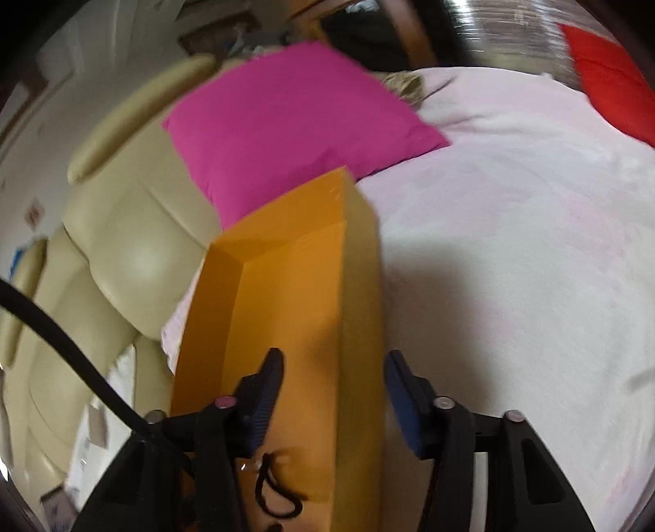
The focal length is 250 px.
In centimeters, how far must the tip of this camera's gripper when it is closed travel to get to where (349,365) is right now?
1.0

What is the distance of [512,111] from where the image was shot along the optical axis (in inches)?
10.70

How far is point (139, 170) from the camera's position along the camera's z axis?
15.18 inches

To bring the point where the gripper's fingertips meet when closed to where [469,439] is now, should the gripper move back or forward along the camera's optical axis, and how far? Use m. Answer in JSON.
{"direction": "back", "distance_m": 0.073}

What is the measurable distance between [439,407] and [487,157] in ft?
1.116

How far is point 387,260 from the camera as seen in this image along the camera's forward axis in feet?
0.749

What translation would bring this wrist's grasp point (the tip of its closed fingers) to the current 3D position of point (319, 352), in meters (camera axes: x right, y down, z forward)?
(-0.011, 0.014, 0.068)

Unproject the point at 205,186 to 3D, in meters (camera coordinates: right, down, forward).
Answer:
(-0.191, -0.155, 0.326)

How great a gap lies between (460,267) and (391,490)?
175mm

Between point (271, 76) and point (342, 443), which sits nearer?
point (342, 443)

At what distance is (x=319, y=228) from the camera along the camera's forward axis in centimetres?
26.2

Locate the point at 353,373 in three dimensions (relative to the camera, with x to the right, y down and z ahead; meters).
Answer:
(0.012, 0.046, 0.131)

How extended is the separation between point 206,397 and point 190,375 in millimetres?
28

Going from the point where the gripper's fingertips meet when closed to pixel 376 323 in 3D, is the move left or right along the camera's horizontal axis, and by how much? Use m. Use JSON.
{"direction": "right", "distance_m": 0.030}

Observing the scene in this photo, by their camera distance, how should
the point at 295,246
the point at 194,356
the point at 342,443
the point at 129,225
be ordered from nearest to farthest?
the point at 342,443, the point at 194,356, the point at 295,246, the point at 129,225

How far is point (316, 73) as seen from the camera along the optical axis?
0.301 meters

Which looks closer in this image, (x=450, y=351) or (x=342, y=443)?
(x=342, y=443)

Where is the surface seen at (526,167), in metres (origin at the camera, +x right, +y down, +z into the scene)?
(0.244, -0.151, 0.217)

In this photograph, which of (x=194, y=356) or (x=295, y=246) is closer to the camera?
(x=194, y=356)

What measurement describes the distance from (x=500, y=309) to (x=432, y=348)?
0.059 metres

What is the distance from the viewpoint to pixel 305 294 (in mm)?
234

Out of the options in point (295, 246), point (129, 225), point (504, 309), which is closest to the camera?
point (504, 309)

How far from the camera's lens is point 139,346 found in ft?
1.497

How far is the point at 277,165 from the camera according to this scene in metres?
0.299

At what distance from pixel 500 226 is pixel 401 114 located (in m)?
0.248

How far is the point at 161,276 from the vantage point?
386 mm

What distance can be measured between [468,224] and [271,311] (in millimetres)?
213
